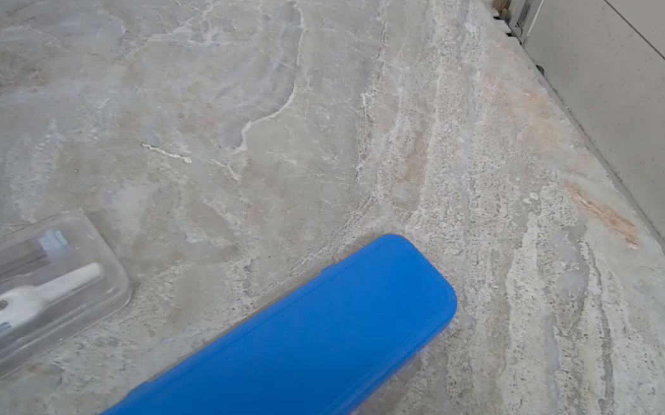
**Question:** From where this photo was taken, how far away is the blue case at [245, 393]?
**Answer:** 158 mm.

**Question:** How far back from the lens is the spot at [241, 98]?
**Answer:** 284 mm.

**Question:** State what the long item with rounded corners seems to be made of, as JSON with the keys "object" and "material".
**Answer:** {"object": "long blue case", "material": "plastic"}

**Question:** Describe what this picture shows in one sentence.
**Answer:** A long blue case with rounded corners and a clear plastic container holding a white object lie on a grey-beige, stone-patterned surface.

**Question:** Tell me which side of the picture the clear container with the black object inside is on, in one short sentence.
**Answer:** The clear container is on the left side, but the object inside it is white, not black.

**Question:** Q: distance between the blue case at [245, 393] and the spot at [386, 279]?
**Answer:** 70 mm.

